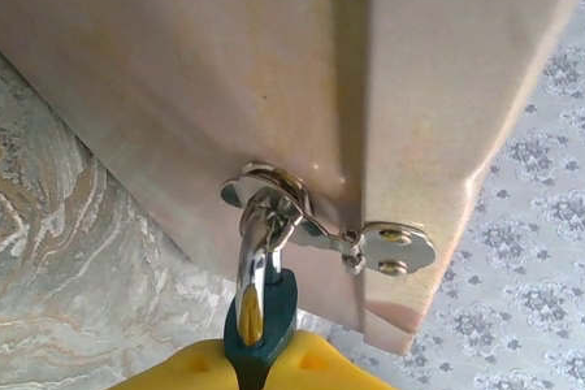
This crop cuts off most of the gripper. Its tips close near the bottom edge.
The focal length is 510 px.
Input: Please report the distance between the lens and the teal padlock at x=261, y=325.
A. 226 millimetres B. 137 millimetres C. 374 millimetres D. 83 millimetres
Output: D. 83 millimetres
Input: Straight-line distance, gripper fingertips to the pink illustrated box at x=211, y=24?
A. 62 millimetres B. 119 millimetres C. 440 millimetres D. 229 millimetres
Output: A. 62 millimetres
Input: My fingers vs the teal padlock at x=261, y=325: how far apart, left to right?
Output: 2 millimetres to the right.
